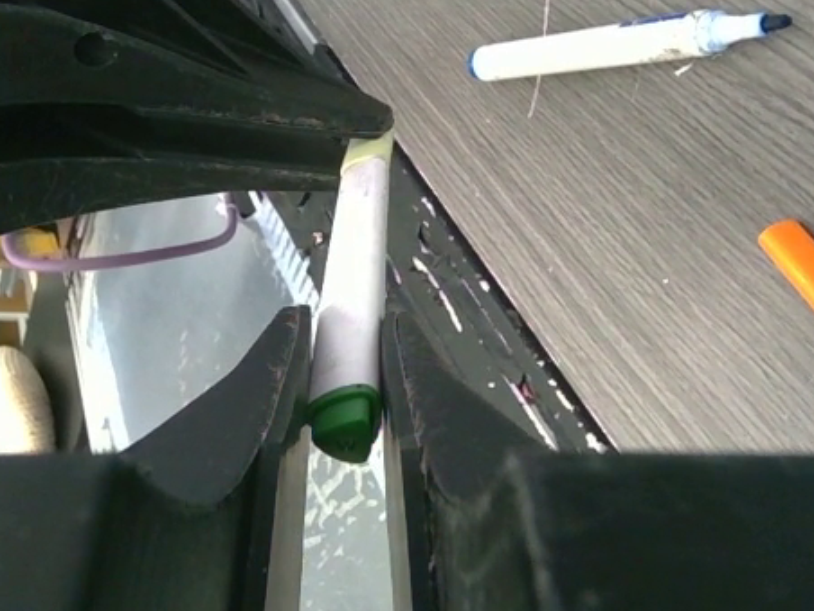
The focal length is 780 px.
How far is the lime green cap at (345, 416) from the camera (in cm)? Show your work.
Physical span ~ 1.1 cm
Opposite edges: (345, 388), (345, 460)
Span in the image = 460 - 388 = 72 px
Depth = focal length * physical span / span in the image = 780 * 1.1 / 72 = 11.9 cm
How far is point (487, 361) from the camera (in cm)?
33.5
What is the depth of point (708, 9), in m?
0.246
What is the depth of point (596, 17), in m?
0.295
